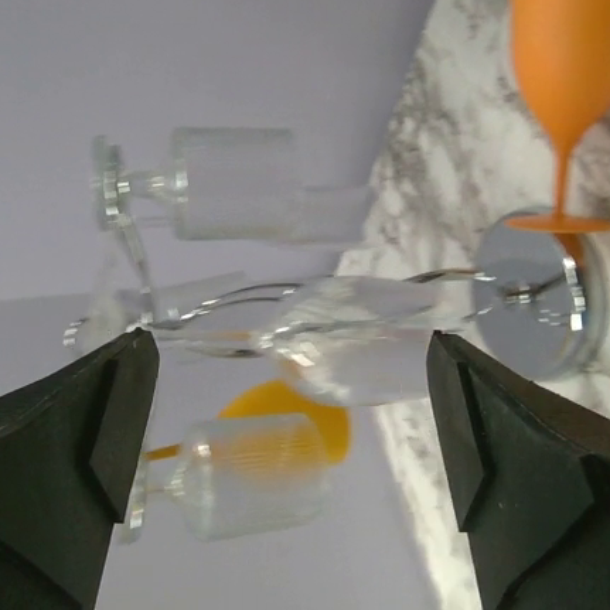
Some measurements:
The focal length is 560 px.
[INFO] side shift to align with the orange goblet at (580, 4): right 16.7cm
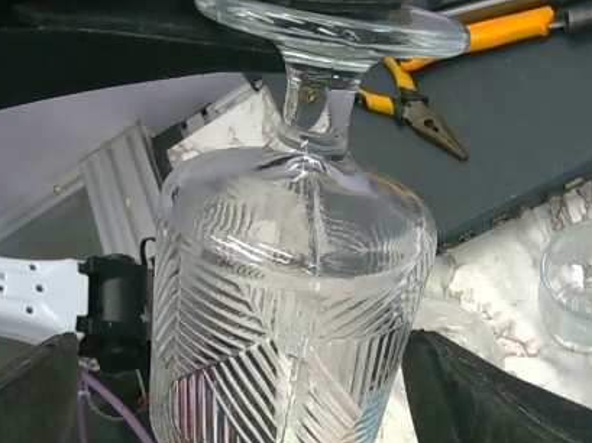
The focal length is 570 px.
[INFO] side shift to align with the stem at (322, 91): right 1.7cm
